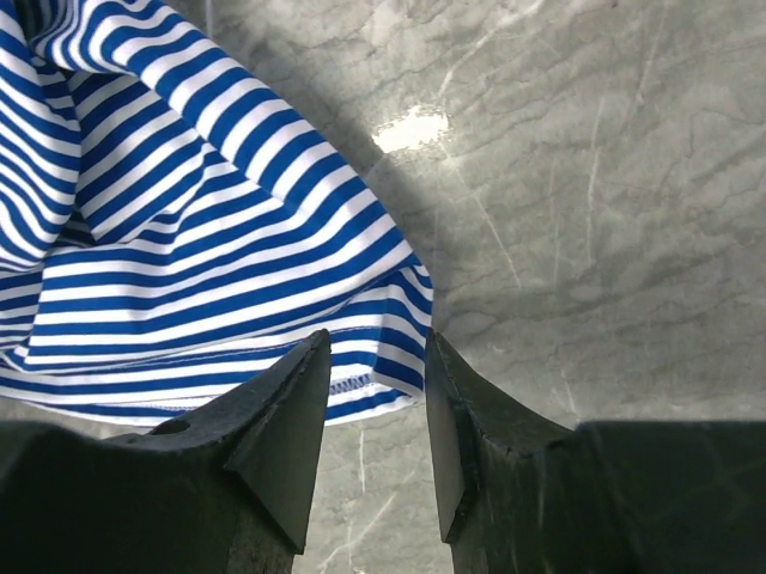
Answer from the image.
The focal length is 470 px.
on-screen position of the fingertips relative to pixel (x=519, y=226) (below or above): Below
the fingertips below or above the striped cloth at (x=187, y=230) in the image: Below
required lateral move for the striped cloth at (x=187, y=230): Left
